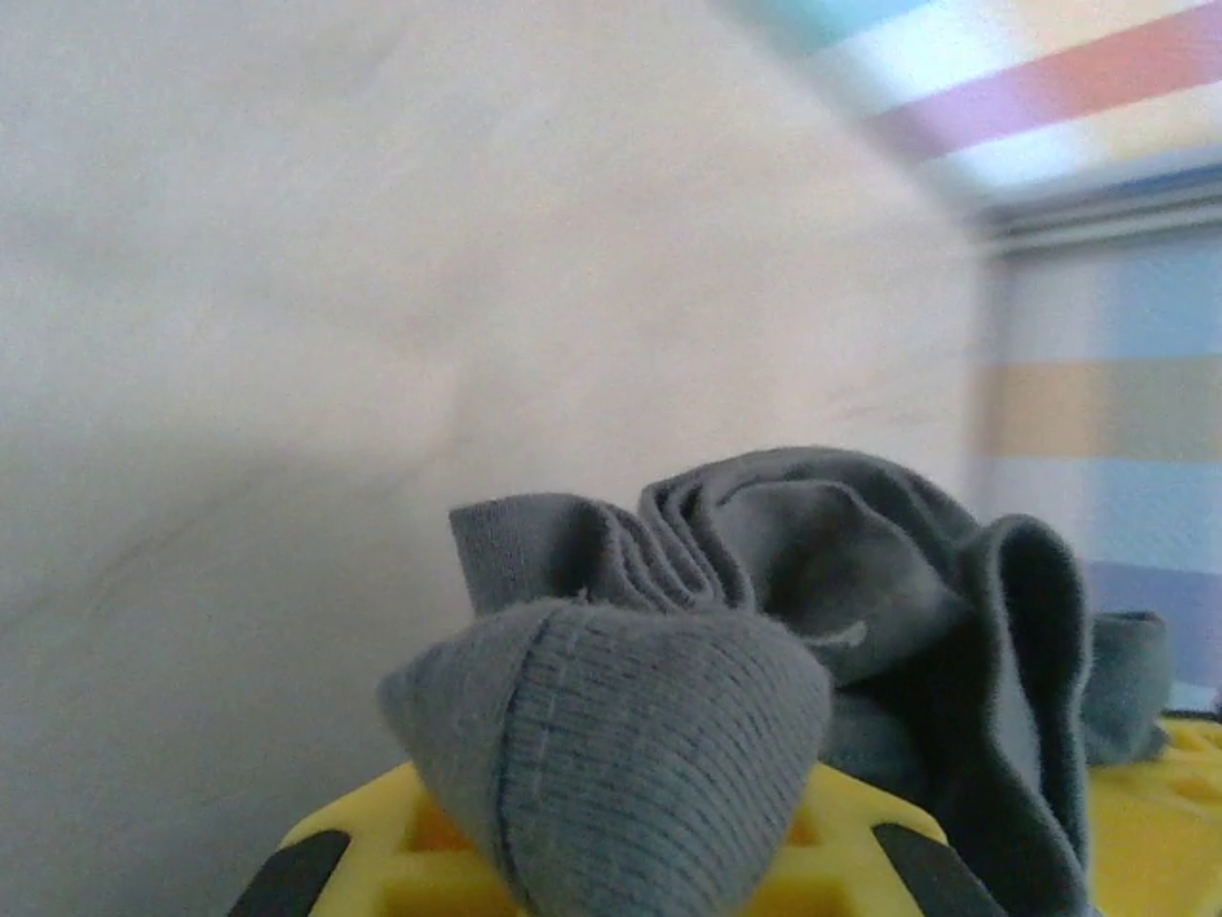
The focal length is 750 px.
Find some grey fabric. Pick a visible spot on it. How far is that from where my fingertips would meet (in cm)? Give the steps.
Where the fingertips would meet: at (606, 744), depth ≈ 9.3 cm
Grey fabric: at (655, 830), depth ≈ 5.3 cm
Forward = object depth - fingertip depth = 5.3 - 9.3 = -4.0 cm
Right of the fingertips ≈ 0.3 cm
Down from the fingertips ≈ -0.9 cm
Distance = sqrt(forward^2 + right^2 + down^2) = sqrt((-4.0)^2 + 0.3^2 + (-0.9)^2) = 4.1 cm
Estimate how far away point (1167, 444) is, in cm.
60.4
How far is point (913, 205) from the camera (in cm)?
55.0
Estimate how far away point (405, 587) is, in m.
0.266
